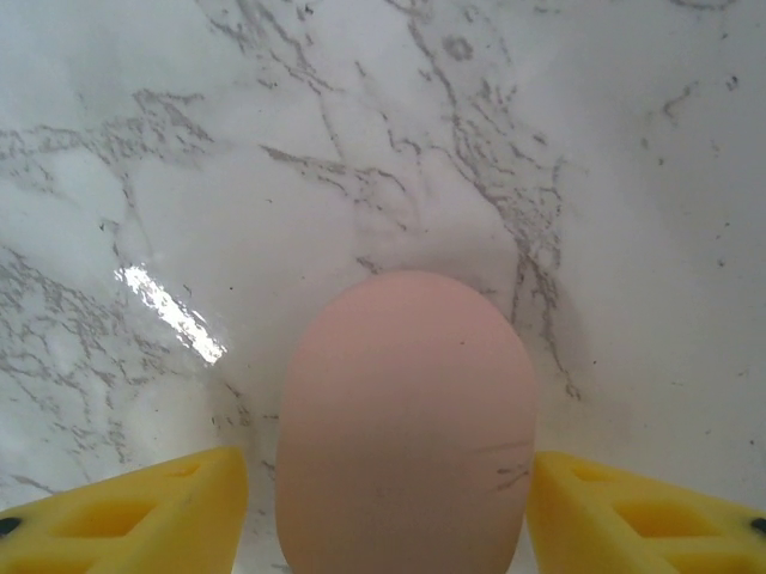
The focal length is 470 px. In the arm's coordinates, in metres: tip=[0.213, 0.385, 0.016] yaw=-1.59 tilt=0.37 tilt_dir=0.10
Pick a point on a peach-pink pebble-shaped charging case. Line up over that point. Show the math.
Peach-pink pebble-shaped charging case: at (407, 419)
Going straight down, the gripper lands at: (385, 469)
Error right in the picture ≈ 0.005 m
Error up in the picture ≈ 0.017 m
Picture right, in the arm's axes = (cos(yaw), sin(yaw)) = (cos(-1.59), sin(-1.59)) = (-0.019, -1.000)
Picture up, in the arm's axes = (-sin(yaw), cos(yaw)) = (1.000, -0.019)
Move = error right · picture right + error up · picture up = 0.005 · (-0.019, -1.000) + 0.017 · (1.000, -0.019) = (0.017, -0.005) m
Target = tip + move = (0.213, 0.385) + (0.017, -0.005) = (0.230, 0.380) m
Length of the move = √(0.017² + (-0.005)²) = 0.018 m
Lined up already (within 0.02 m)? 0.018 < 0.02, so yes
